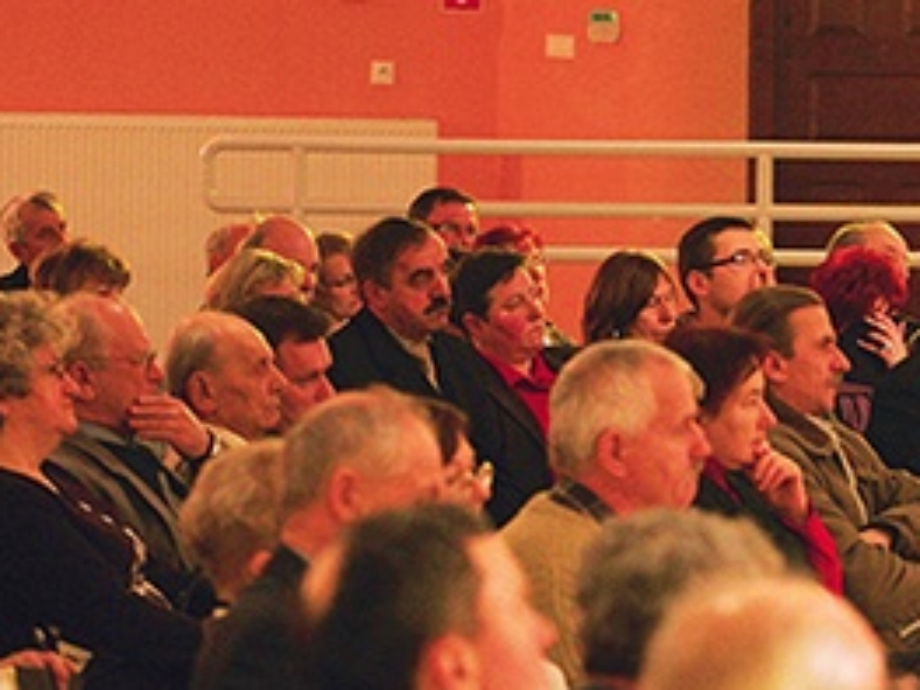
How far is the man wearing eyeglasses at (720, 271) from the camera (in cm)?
1330.8
